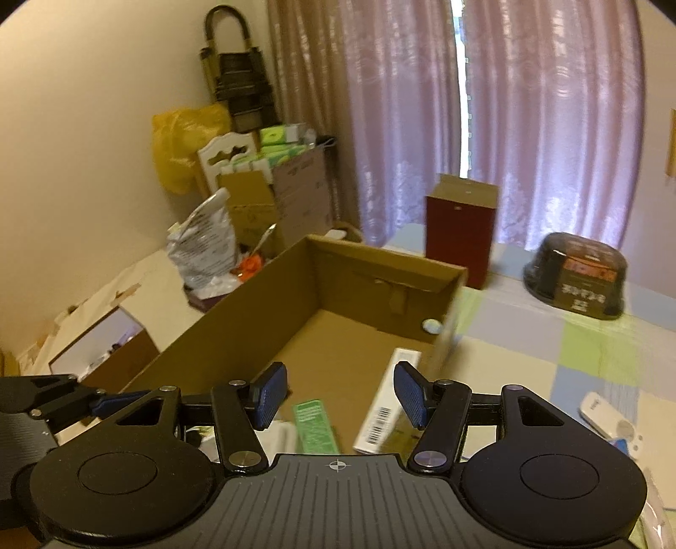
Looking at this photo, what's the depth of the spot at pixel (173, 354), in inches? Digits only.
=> 10.7
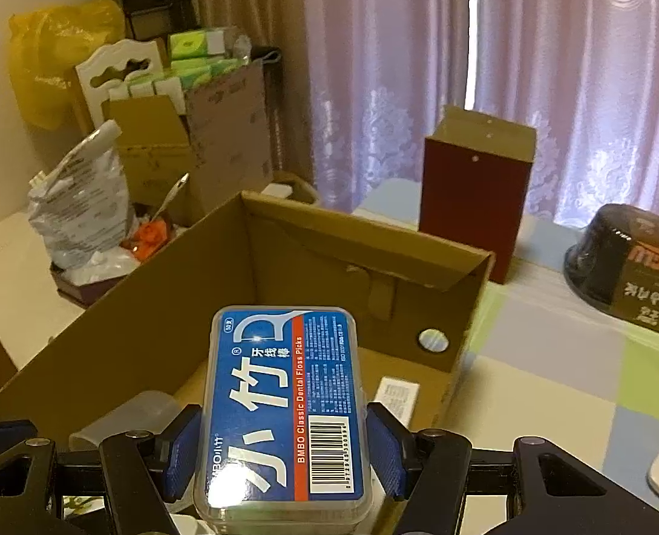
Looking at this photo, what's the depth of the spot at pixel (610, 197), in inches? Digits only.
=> 49.0
